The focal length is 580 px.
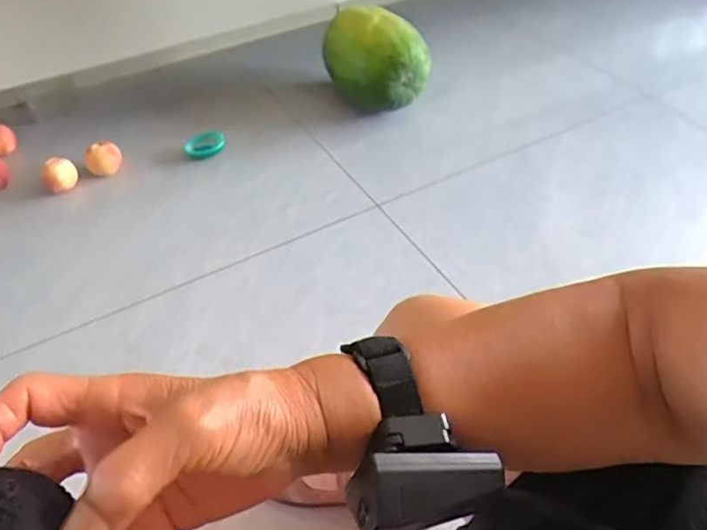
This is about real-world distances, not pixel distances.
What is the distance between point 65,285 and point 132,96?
62.3 cm

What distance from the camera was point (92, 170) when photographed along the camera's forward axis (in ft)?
4.056

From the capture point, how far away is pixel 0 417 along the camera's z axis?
234mm

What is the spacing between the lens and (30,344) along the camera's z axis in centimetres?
95.2

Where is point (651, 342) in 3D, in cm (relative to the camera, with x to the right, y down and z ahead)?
(15.2, 4.0, 30.0)

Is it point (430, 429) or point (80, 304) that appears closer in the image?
point (430, 429)

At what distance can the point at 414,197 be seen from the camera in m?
1.172

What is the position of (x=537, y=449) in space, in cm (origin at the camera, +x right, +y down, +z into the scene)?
(9.8, 9.8, 31.1)

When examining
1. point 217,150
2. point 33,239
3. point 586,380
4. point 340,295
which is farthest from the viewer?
point 217,150

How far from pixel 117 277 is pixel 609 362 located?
3.152 feet

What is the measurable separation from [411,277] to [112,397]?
83.8 centimetres

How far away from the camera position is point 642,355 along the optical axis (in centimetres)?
30.3

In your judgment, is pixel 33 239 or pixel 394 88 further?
pixel 394 88

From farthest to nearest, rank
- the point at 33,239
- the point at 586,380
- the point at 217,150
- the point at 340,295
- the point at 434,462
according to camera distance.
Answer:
the point at 217,150, the point at 33,239, the point at 340,295, the point at 586,380, the point at 434,462

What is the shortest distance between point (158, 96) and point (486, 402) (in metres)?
1.372

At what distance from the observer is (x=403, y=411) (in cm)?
28.3

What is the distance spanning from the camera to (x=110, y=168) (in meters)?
1.236

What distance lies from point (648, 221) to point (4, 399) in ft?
4.586

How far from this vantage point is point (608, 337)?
12.08 inches

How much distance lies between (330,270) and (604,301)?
28.37 inches

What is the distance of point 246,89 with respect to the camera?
144.2 cm

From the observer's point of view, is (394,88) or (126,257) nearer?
(126,257)

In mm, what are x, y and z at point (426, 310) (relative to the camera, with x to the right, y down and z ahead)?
(49, 30, 388)
